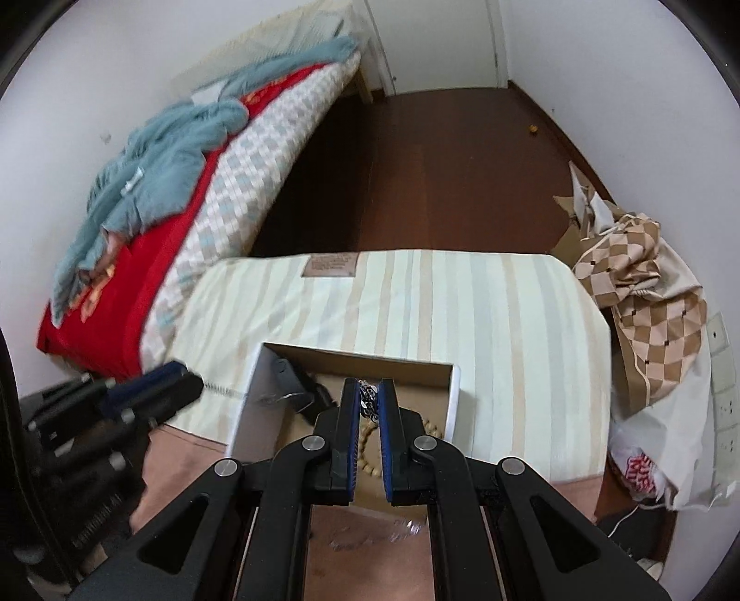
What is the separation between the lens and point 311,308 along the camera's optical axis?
0.342 meters

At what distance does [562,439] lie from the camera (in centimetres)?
20.2

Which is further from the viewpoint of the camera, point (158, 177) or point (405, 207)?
point (405, 207)

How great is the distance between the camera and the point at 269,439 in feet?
0.856

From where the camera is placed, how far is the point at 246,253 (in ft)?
1.819

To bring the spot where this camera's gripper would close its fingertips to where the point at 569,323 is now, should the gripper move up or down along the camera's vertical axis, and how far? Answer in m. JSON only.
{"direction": "up", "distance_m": 0.027}

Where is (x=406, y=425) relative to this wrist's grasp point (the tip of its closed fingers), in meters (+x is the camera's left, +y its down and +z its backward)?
(-0.012, 0.001, 0.037)

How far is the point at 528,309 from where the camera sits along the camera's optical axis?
26.7 cm

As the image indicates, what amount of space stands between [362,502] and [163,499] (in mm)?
301

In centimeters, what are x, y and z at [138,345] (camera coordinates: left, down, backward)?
(38.6, 5.2, -36.1)

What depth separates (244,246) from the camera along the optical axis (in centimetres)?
53.8

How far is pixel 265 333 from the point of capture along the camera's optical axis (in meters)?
0.343

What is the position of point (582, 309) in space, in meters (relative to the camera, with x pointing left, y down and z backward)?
(-0.227, -0.005, -0.241)

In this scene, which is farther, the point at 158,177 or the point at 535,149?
the point at 535,149

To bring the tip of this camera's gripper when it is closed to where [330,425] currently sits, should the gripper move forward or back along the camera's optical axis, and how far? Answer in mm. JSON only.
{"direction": "back", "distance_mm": 37}

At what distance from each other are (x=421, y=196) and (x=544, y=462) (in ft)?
3.378

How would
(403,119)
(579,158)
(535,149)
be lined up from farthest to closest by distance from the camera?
(403,119), (535,149), (579,158)

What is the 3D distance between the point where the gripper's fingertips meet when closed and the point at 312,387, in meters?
0.148

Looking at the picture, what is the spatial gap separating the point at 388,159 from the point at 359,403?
1354 mm

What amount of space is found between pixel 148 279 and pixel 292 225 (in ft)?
2.613

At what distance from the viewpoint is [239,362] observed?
334mm

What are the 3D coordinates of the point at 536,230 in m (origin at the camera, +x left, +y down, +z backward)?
(-0.580, -0.290, -0.834)

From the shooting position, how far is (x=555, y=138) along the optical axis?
3.402 feet

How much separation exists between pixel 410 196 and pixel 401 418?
42.86 inches

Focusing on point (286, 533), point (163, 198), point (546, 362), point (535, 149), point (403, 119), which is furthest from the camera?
point (403, 119)

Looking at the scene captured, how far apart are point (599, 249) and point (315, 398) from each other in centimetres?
64.1

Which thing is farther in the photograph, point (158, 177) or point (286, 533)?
point (158, 177)
